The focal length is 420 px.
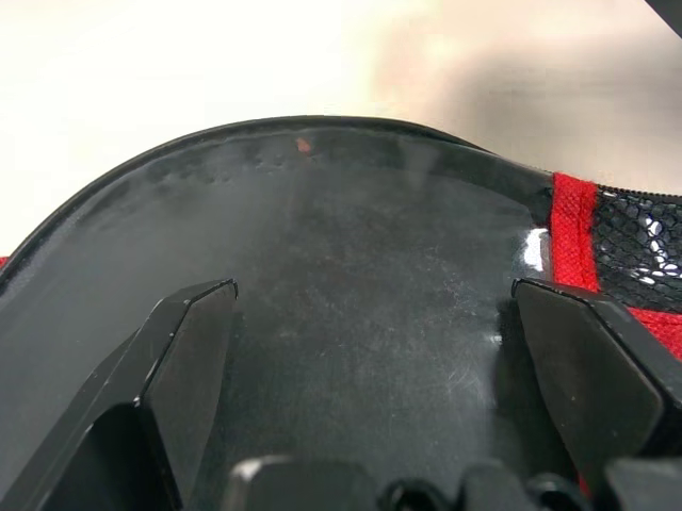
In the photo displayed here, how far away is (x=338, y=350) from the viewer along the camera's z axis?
0.103 meters

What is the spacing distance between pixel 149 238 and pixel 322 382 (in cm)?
7.4

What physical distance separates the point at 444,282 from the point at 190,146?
110 millimetres

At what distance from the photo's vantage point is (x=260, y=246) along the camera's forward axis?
0.128 m

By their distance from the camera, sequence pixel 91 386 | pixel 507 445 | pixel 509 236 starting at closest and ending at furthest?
pixel 91 386 < pixel 507 445 < pixel 509 236

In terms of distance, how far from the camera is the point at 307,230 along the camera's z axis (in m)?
0.129

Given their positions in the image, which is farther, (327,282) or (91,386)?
(327,282)

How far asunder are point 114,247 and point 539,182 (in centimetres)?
12.8

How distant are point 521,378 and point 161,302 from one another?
7.7 centimetres

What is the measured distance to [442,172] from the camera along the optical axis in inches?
5.31

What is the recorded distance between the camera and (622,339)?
0.067 m

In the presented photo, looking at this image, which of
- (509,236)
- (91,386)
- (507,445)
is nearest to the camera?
(91,386)

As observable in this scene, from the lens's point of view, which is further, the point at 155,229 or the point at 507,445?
the point at 155,229

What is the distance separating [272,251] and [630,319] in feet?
0.293

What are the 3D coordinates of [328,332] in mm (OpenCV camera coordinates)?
(-3, 19, 107)

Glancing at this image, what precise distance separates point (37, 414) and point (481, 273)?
4.55 inches

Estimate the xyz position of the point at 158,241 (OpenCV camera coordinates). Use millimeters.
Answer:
(-57, -5, 132)

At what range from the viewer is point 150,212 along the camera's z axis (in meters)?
0.140

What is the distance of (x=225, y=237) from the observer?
131 millimetres

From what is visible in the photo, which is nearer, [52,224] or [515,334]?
[515,334]

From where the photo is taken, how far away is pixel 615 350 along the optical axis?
0.067 metres

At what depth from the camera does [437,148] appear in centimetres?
13.9

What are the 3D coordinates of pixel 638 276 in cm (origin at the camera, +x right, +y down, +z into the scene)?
(7.2, 0.5, 10.3)
